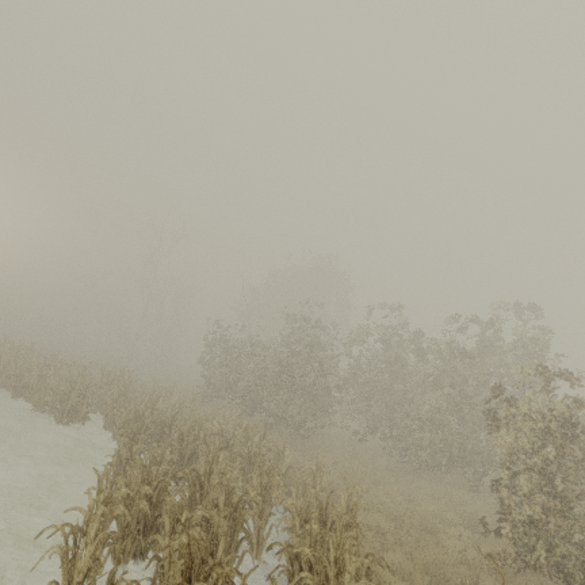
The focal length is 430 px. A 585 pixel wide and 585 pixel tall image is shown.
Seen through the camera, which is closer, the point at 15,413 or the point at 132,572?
the point at 132,572

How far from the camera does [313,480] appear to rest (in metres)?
10.9

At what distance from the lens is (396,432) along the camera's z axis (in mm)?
19323

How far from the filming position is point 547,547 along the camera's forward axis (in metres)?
8.97

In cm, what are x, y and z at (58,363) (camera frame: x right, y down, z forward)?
(-1204, 359, 2242)

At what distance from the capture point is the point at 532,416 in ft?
29.8

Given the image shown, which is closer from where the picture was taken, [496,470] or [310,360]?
[496,470]

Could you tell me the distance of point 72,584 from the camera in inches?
238

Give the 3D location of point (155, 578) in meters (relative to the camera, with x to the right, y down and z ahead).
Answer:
(-1.71, 3.48, 5.75)

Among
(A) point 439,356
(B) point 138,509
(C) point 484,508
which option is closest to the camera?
(B) point 138,509

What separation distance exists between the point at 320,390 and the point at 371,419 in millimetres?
2635

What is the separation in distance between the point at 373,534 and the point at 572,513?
4081 mm

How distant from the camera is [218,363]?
85.3ft

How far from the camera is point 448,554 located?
1019 cm

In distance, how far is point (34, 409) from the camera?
57.0ft

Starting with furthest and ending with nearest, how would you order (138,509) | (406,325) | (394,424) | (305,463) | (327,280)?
(327,280)
(406,325)
(394,424)
(305,463)
(138,509)

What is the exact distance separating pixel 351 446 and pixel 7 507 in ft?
45.9

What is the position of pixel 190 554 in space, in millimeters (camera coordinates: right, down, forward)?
(-1138, 2844, 5121)

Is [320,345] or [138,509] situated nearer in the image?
[138,509]

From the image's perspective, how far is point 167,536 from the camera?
6.98m

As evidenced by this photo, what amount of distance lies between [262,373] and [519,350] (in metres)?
11.8

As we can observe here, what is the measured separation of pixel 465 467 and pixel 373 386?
5.53m

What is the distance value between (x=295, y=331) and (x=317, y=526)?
16.6 m
